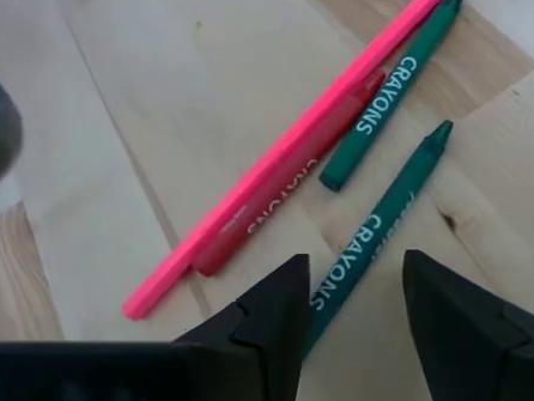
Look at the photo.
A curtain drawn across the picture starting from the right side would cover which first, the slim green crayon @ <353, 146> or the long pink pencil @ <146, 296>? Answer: The slim green crayon
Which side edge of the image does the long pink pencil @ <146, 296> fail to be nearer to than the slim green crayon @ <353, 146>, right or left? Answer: Right
